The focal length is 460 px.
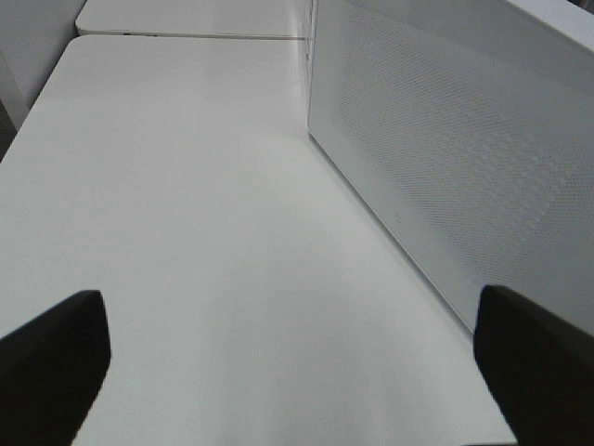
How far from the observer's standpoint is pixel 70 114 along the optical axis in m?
0.567

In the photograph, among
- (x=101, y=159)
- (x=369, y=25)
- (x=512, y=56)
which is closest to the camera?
(x=512, y=56)

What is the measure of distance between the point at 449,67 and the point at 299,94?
312 mm

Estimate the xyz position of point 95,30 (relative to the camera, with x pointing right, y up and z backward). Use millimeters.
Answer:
(-304, 262, -703)

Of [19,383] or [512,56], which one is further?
[512,56]

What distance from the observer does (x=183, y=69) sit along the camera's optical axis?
2.092ft

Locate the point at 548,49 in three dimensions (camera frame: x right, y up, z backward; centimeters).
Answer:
(13.4, 8.1, -24.5)

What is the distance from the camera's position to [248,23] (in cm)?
72.7

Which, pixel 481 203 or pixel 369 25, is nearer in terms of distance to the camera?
pixel 481 203

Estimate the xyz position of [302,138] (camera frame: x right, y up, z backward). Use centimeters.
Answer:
(0.8, 7.6, -54.5)

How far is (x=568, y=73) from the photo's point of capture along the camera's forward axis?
0.239 metres

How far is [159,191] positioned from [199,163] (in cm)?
5.6

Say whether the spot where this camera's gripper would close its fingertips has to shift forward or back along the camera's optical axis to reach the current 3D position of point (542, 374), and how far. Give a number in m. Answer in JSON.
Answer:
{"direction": "back", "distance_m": 0.026}

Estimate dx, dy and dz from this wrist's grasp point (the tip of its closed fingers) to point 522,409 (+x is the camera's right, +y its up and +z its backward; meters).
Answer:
(0.050, -0.014, 0.019)

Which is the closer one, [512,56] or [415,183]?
[512,56]

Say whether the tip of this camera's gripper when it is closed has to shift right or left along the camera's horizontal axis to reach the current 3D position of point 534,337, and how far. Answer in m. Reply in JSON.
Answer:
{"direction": "right", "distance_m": 0.050}

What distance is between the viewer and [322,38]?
45.3cm

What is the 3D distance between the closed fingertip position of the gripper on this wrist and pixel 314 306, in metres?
0.283

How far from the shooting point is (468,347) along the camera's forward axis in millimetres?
375

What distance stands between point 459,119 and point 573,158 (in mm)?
84

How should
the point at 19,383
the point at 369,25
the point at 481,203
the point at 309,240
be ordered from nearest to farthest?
the point at 19,383, the point at 481,203, the point at 369,25, the point at 309,240

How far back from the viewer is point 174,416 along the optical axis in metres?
0.335

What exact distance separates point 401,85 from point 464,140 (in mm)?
74

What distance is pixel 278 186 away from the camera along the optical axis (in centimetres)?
49.3

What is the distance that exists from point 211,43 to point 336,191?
34.4cm

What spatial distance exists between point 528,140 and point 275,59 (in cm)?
45.0

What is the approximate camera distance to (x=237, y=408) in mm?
339
